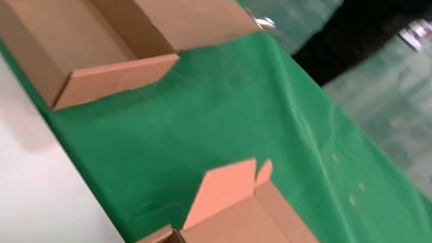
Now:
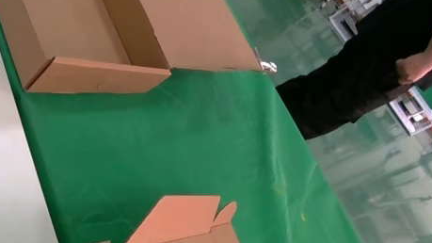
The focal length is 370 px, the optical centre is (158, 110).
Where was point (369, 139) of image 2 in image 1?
[378, 66]
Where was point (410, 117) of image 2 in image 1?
[414, 34]
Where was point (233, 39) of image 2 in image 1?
[227, 6]
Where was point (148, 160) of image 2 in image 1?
[179, 143]
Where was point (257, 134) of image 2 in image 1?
[271, 91]
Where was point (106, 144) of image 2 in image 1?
[138, 138]
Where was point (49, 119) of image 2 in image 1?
[80, 129]
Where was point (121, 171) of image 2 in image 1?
[159, 160]
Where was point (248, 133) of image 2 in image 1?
[263, 92]
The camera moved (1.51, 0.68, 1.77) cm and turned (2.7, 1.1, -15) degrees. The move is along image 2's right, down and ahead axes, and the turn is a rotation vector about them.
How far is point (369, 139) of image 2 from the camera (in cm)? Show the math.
In image 1: (378, 66)
Lens distortion: small
Corrected for the turn = (378, 66) rotated by (-2.7, -1.1, 15) degrees = (370, 140)
Disparity in x = 370 − 369 = 1 px, too small to triangulate
Estimated depth ≈ 314.1 cm
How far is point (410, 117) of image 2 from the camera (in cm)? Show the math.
In image 1: (414, 34)
Lens distortion: small
Corrected for the turn = (414, 34) rotated by (-2.7, -1.1, 15) degrees = (411, 119)
Disparity in y = 119 − 117 = 2 px, too small to triangulate
Estimated depth ≈ 374.1 cm
